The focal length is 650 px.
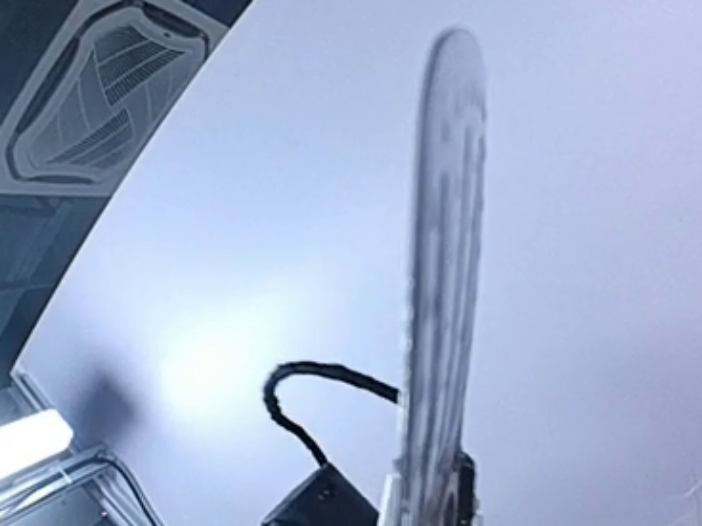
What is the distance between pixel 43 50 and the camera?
2162mm

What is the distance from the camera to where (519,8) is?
0.621 metres

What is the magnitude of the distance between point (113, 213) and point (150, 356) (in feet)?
0.616

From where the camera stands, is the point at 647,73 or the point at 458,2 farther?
the point at 458,2

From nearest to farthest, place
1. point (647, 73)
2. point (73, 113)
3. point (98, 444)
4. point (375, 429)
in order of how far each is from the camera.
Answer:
1. point (647, 73)
2. point (375, 429)
3. point (98, 444)
4. point (73, 113)

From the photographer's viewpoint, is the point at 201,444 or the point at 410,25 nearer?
the point at 410,25

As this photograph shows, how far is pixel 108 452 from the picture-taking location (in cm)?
80.6

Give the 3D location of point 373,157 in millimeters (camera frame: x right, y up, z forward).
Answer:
(23, 110, 677)

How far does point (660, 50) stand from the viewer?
578 mm

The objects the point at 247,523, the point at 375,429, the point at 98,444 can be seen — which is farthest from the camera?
the point at 98,444

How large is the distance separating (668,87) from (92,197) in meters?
2.613

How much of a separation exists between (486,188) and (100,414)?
22.51 inches

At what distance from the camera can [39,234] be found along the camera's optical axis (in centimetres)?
274.1

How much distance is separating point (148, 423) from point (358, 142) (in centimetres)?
43.7

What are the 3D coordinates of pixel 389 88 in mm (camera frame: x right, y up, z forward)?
(39, 184, 669)

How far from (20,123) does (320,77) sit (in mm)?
1893

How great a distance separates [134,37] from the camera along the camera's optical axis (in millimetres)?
2275

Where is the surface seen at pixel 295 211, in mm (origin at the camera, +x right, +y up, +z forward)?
(-61, 56, 708)

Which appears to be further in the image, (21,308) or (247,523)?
(21,308)

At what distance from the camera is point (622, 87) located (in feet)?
1.942

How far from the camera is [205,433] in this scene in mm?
757

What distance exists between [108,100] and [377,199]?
6.815 ft

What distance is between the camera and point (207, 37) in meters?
2.557
